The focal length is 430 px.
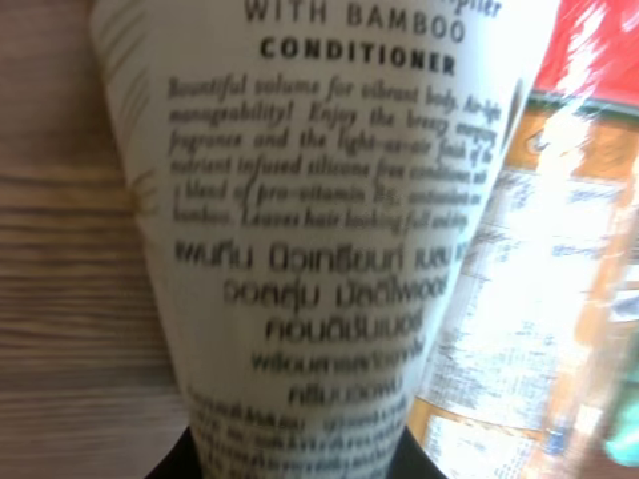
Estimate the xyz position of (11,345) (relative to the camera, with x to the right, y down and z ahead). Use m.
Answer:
(-0.107, 0.037, 0.142)

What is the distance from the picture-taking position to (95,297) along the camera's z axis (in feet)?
0.467

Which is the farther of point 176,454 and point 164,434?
point 164,434

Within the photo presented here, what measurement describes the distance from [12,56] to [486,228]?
0.146 m

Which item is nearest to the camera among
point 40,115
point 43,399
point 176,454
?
point 176,454

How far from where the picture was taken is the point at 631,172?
124mm

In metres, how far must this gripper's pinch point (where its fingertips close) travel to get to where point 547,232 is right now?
0.086

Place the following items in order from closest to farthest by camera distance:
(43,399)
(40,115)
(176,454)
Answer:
(176,454), (40,115), (43,399)

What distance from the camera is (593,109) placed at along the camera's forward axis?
0.117 m

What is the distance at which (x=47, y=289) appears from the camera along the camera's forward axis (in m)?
0.139

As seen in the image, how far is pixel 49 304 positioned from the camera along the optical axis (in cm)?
14.0

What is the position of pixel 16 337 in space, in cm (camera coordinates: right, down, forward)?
(-10.5, 3.4, 14.2)

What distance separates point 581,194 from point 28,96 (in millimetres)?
160

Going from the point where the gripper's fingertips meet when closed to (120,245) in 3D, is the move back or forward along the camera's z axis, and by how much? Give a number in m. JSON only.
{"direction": "forward", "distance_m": 0.044}

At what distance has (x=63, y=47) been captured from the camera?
11.9 centimetres

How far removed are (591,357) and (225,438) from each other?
13.0cm

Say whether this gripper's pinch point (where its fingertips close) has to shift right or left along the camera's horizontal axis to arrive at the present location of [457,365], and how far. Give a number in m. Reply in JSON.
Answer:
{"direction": "right", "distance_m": 0.052}

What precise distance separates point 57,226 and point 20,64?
0.049m

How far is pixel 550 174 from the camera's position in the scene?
121 mm

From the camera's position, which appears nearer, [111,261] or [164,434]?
[111,261]

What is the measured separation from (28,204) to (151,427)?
3.69 inches

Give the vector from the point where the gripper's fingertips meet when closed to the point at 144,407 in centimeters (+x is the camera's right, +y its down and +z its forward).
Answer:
(-5.8, 3.0, 6.4)

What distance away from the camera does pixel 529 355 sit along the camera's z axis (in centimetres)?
13.7

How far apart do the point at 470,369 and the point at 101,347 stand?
0.412ft

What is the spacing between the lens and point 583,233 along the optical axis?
4.97 inches

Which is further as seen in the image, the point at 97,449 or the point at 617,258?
the point at 97,449

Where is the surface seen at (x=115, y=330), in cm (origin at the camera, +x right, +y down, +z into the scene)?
(-7.2, 3.2, 14.7)
